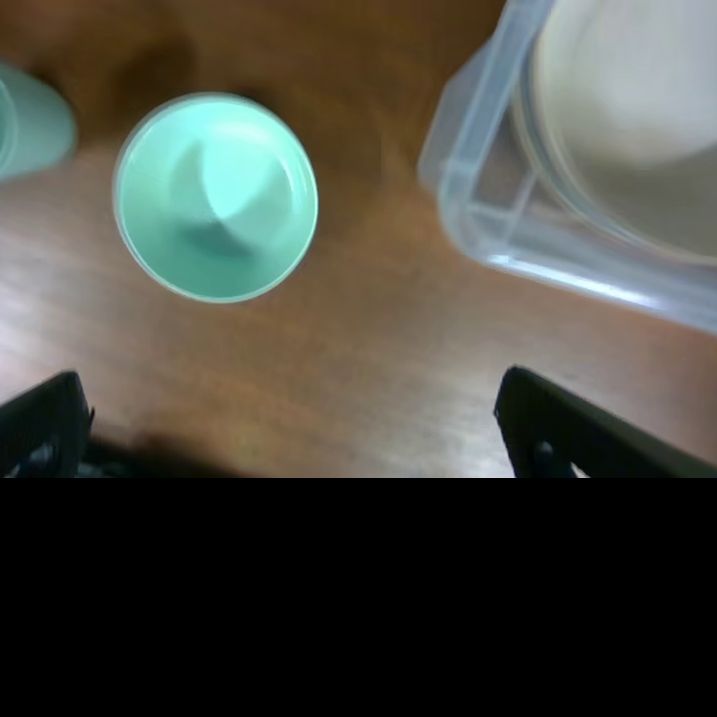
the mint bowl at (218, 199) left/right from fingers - 2.1 in left
